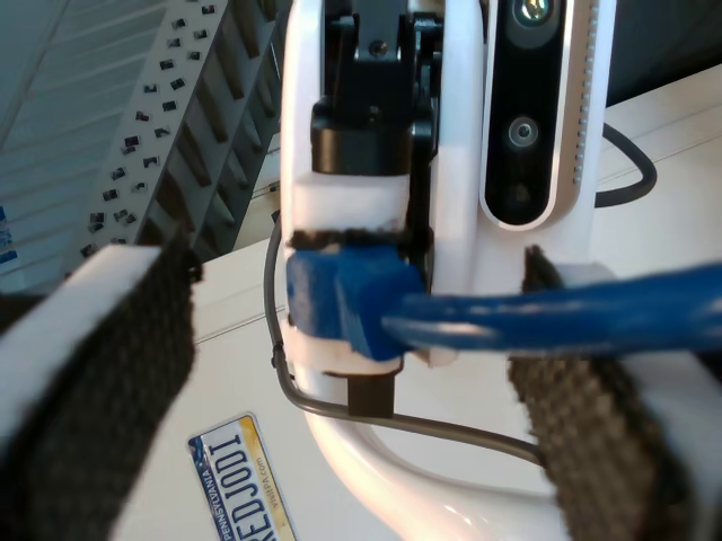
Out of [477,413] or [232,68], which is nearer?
[477,413]

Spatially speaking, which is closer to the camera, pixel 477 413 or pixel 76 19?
pixel 477 413

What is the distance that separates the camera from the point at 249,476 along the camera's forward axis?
1.322 metres

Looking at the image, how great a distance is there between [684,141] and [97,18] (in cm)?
267.8

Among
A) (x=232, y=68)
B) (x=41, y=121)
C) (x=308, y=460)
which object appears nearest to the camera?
(x=308, y=460)

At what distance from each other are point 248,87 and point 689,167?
2791mm

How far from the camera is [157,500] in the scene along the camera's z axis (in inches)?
51.74

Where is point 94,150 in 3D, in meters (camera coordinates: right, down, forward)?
(-1.157, -0.495, 2.913)

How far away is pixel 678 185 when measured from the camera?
166.0cm

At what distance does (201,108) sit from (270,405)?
2.211 meters

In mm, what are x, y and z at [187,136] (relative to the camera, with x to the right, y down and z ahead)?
(-804, -582, 3059)

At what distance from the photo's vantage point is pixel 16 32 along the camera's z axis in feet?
10.312

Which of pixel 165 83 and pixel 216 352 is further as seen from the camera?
pixel 165 83

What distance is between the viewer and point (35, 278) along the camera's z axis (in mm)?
2702

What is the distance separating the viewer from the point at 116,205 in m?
2.712

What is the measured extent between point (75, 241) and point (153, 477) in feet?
5.547

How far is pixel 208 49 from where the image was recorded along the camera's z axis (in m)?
3.232

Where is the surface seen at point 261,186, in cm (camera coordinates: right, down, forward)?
(-65.4, -49.4, 415.9)

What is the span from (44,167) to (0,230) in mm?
313

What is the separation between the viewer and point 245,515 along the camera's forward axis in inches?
51.15

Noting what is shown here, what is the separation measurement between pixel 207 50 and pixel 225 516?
2.481m

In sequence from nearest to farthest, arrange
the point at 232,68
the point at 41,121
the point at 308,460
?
the point at 308,460
the point at 41,121
the point at 232,68

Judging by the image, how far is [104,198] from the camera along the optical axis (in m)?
2.711
